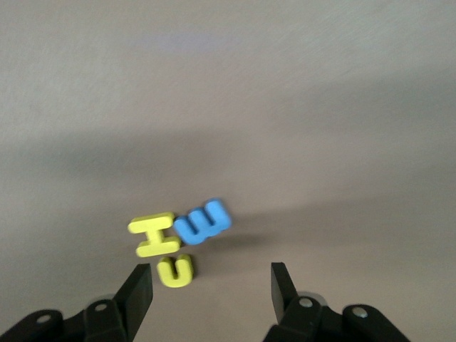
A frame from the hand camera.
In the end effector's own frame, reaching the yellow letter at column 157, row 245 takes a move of 1.6 inches to the left, 0.1 inches up and 1.5 inches forward.
